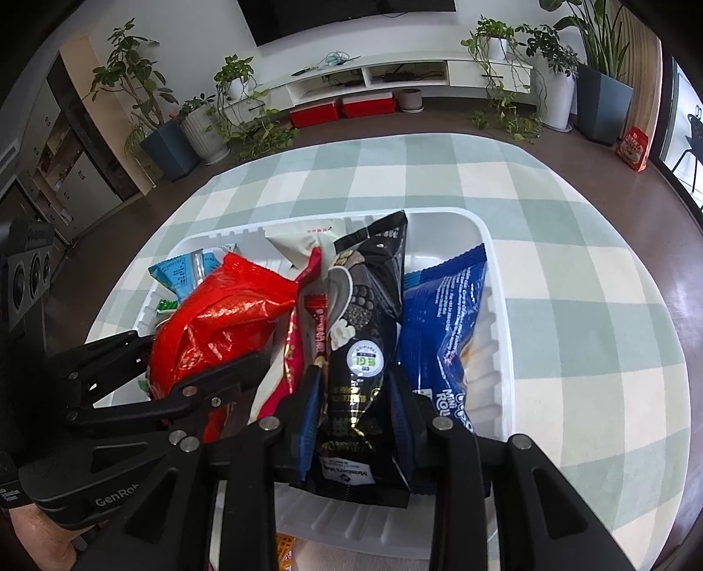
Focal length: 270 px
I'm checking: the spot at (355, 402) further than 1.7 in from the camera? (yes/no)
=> Yes
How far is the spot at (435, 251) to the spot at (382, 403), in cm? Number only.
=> 11.9
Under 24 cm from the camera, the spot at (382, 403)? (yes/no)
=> Yes
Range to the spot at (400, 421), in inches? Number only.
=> 3.1
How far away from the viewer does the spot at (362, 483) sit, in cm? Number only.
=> 9.0
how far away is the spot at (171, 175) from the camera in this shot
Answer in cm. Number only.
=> 177.5
